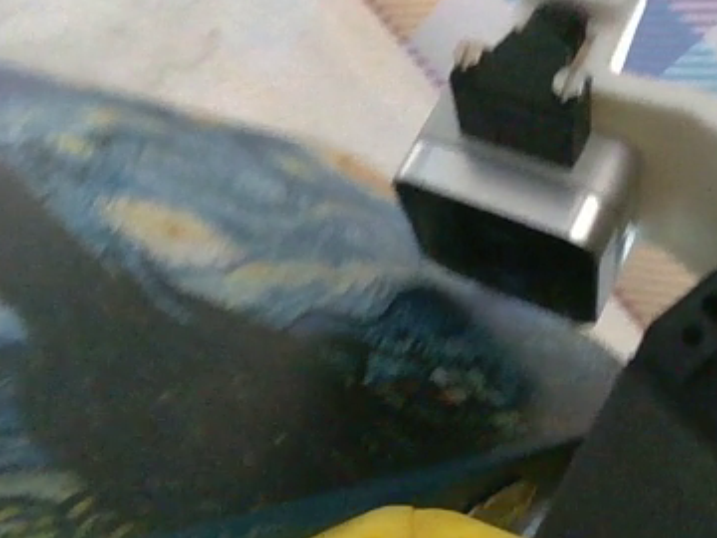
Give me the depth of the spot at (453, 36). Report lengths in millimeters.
Around 675 mm
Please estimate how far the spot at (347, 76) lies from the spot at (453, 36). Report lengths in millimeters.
Around 217 mm
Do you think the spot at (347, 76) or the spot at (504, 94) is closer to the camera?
The spot at (504, 94)
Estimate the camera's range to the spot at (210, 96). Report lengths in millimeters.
Around 361 mm
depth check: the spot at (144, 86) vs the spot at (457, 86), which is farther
The spot at (144, 86)
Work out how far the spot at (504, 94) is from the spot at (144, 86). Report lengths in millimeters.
Around 237 mm
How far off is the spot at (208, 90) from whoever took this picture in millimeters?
Around 366 mm
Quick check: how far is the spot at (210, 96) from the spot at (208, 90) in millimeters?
Around 6 mm
